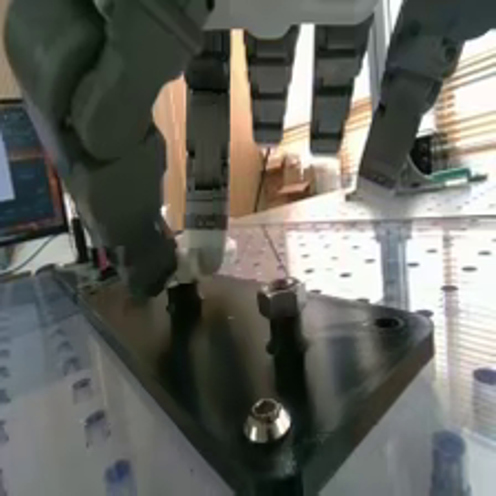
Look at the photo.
Please work out how wide the larger nut at 282,297 is. 1.2 cm
Need to know the nearer one: the larger nut at 282,297 or the monitor. the larger nut
distance the monitor at 32,202 and the larger nut at 282,297 105.1 cm
